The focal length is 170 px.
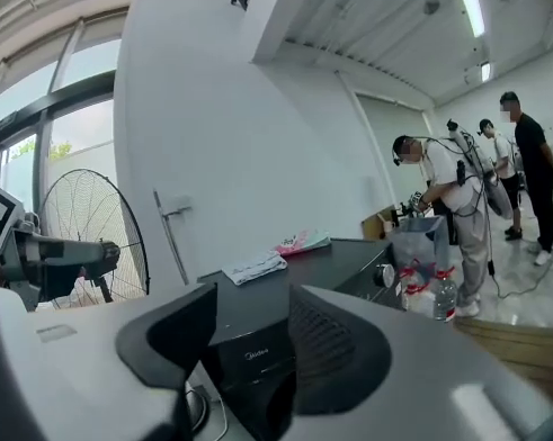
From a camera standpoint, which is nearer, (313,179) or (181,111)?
(181,111)

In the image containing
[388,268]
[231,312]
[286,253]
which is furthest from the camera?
[286,253]

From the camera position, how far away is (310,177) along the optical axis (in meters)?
1.25

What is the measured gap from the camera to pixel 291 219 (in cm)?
116.9

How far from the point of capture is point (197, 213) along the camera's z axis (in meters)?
0.93

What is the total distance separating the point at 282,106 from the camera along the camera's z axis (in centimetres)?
119.4

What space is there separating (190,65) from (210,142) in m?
0.73

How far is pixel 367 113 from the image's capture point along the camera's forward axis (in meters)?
1.91

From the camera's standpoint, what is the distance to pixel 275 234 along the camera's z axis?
1.12m

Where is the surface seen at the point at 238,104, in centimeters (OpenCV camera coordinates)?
(-26.0, -84.7, 104.5)

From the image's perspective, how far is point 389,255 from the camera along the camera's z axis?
1.536 feet

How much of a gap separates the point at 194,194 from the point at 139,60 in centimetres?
124.2

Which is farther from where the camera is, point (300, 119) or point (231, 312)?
point (300, 119)

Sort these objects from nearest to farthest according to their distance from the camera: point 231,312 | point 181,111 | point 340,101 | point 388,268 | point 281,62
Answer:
point 231,312, point 388,268, point 181,111, point 281,62, point 340,101

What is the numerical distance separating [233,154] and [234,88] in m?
0.57

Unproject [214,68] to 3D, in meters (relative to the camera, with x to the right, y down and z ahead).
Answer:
(-0.454, -1.200, 0.970)

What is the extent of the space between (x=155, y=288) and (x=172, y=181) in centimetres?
63.9

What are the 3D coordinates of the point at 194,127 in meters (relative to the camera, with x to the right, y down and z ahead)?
(-0.524, -0.601, 0.919)

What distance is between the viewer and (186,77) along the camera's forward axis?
883 millimetres

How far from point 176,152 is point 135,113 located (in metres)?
0.43

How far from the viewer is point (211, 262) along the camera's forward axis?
0.95 meters

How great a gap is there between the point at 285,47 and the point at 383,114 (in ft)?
5.86

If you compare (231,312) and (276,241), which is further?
(276,241)
